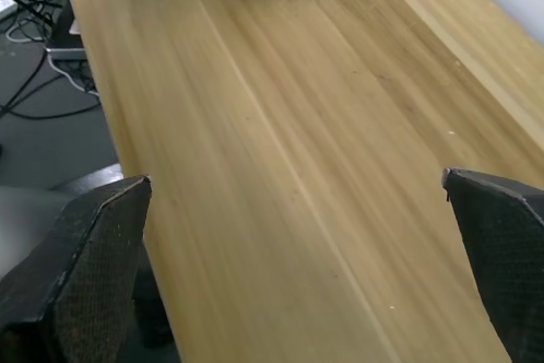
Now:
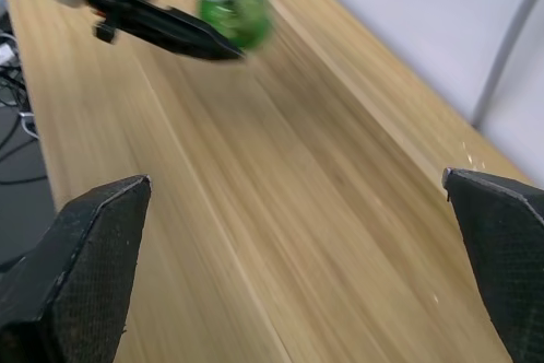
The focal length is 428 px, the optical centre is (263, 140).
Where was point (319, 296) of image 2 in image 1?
[389, 225]
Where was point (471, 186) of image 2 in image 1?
on the gripper
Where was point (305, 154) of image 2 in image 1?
[371, 82]
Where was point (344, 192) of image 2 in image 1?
[414, 122]
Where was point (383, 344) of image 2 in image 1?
[458, 275]
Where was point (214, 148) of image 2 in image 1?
[274, 71]
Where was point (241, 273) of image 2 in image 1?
[307, 199]
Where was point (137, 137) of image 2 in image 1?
[191, 58]
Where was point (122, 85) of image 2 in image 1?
[173, 5]
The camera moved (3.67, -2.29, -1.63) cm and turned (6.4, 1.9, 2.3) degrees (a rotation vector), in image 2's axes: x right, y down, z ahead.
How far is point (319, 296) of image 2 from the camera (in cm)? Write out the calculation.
Same point in image 1: (389, 225)
Lens distortion: small
With the camera's turn undone = (389, 225) rotated by (-6.4, -1.9, -2.3) degrees = (381, 270)
Disparity in x = 381 − 319 = 62 px
Pixels from centre = 381 − 263 = 118 px
Depth = (focal length × move right − pixels from centre × move ahead) / disparity = (428 × 3.67 − 118 × (-1.63)) / 62 = (1570.76 − (-192.34)) / 62 = 1763.1 / 62 = 28.4 cm
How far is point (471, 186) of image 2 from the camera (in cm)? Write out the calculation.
Same point in image 1: it moves with the camera, so can't triangulate
Depth ≈ 9.3 cm
